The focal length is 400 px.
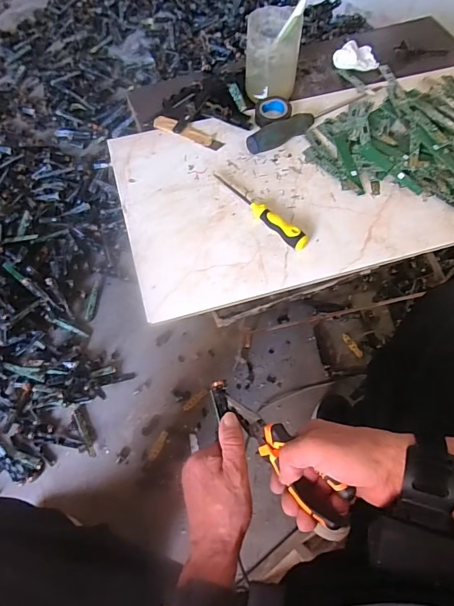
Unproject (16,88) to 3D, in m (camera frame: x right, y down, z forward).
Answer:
(-0.614, -0.626, 1.175)

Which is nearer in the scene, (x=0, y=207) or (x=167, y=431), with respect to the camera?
(x=167, y=431)

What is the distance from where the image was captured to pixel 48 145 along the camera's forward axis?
42.85 inches

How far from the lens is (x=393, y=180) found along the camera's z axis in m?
0.521

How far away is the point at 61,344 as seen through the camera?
877mm

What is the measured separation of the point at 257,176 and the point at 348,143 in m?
0.134

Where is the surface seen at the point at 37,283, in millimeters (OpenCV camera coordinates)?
(-412, -43, 874)

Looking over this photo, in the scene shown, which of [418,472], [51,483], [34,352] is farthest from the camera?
[34,352]

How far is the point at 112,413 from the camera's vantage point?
0.822 metres

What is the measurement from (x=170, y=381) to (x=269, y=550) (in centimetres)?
36.1

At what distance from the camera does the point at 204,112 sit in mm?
578

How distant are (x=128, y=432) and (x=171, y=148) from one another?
1.807 feet

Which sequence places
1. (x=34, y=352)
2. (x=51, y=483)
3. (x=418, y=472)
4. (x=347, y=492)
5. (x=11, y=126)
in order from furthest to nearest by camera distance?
(x=11, y=126)
(x=34, y=352)
(x=51, y=483)
(x=347, y=492)
(x=418, y=472)

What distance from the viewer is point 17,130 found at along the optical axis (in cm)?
113.2

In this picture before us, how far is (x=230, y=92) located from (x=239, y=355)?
50.7cm

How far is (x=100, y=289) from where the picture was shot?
0.939 metres

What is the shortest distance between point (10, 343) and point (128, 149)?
517 millimetres

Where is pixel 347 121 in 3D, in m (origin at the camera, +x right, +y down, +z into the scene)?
(0.168, -0.251, 0.558)

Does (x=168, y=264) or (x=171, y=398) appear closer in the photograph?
(x=168, y=264)

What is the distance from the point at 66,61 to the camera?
1.218m

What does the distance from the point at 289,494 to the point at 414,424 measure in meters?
0.165

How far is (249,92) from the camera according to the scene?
1.940 feet

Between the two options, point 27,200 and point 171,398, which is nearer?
point 171,398
